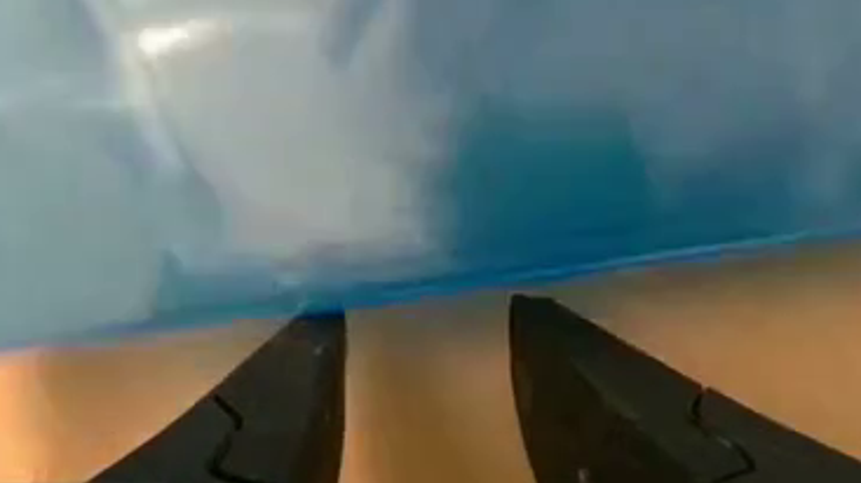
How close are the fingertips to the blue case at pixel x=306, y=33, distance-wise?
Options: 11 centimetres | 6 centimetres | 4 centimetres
6 centimetres
